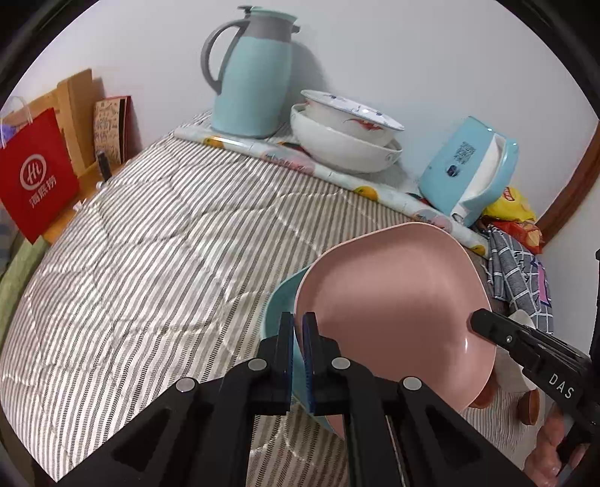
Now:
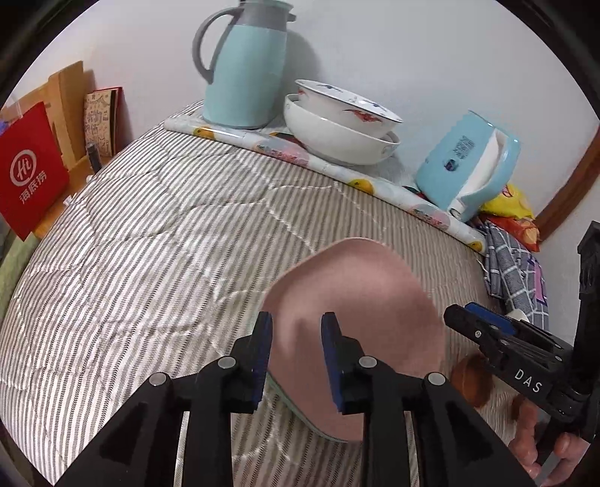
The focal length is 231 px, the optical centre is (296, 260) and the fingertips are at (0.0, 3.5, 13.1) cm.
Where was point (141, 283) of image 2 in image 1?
[154, 284]
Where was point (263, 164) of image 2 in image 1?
[271, 172]
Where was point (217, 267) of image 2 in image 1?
[228, 270]
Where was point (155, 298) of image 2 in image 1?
[168, 299]
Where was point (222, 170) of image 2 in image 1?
[232, 178]
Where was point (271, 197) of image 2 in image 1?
[279, 204]
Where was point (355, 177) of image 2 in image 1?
[360, 184]
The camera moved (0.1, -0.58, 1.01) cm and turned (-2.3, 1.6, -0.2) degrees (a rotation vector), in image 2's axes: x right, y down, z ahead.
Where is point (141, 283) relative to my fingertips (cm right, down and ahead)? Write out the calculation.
Match in image 1: (154, 284)
Lens distortion: too large to triangulate
Depth by eye ~ 16.9 cm
Right of the camera ~ -13.6 cm
Down from the camera ~ 2.0 cm
Offset = (right, down, depth) - fingertips = (-13.6, 2.0, 16.9) - (0.0, 3.5, 13.1) = (-13.6, -1.5, 3.8) cm
Between the fingers? no
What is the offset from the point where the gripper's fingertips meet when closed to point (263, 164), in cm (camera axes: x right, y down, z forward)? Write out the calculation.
Match in image 1: (271, 172)
Lens distortion: small
Corrected for the turn = (271, 172) rotated by (2.3, -1.6, 0.2) degrees = (264, 161)
Disparity in y = 161 - 164 = -3 px, too small to triangulate
Depth by eye ~ 29.4 cm
Right of the camera ~ -4.5 cm
Down from the camera ~ -13.2 cm
Offset = (right, down, depth) - fingertips = (-4.5, -13.2, 29.4) - (0.0, 3.5, 13.1) = (-4.5, -16.7, 16.3) cm
Between the fingers? no
